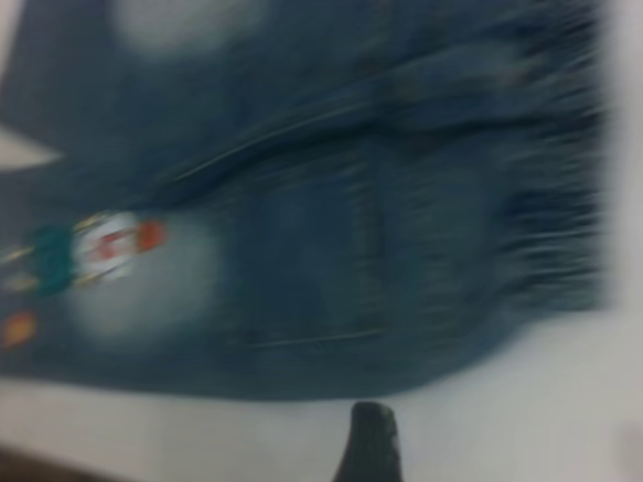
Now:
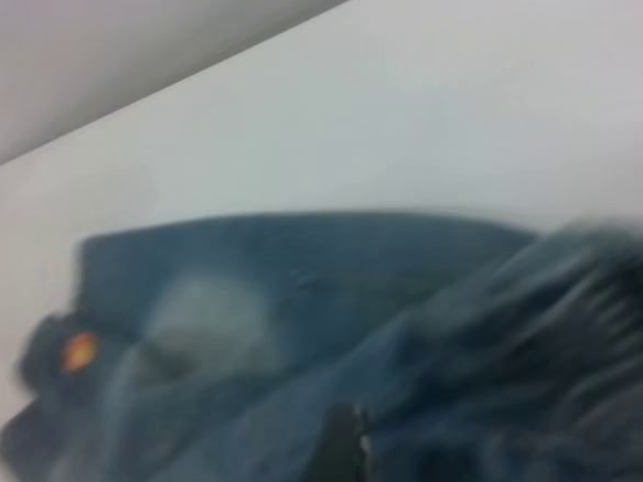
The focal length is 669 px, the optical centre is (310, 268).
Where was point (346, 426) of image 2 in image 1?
on the gripper
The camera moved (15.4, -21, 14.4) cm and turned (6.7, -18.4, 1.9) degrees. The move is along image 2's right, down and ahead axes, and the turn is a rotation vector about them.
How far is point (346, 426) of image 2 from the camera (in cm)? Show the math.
Match in image 1: it moves with the camera, so can't triangulate
Estimated depth ~ 11.3 cm
